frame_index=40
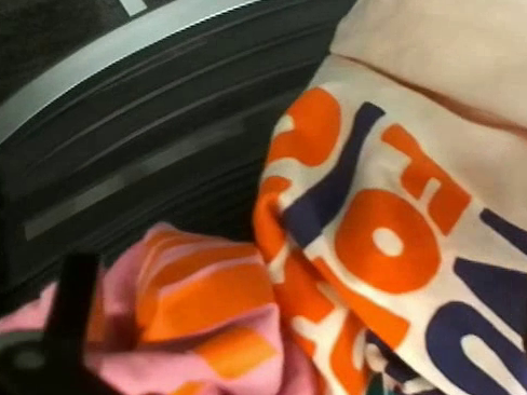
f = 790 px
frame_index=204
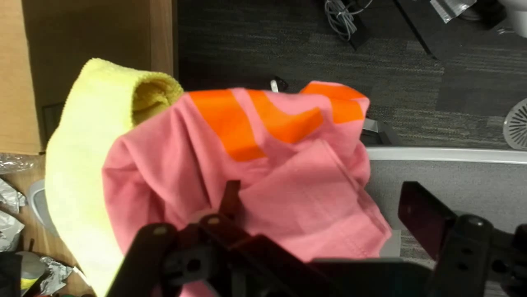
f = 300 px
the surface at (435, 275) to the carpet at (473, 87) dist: 1394 millimetres.
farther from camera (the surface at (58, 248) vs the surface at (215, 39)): The surface at (215, 39).
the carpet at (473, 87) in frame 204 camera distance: 1197 millimetres.
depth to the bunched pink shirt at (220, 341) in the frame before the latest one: 215 millimetres.
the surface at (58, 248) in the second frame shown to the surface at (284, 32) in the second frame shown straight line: 998 millimetres.
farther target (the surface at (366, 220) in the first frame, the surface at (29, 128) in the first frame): The surface at (29, 128) in the first frame.
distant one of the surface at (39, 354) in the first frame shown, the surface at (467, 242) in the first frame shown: The surface at (467, 242) in the first frame shown.
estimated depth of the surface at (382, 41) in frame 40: 270 millimetres.
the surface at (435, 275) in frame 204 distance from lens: 79 millimetres.
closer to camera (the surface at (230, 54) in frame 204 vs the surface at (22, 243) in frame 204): The surface at (22, 243) in frame 204.
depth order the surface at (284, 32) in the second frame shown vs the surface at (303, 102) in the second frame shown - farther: The surface at (284, 32) in the second frame shown.
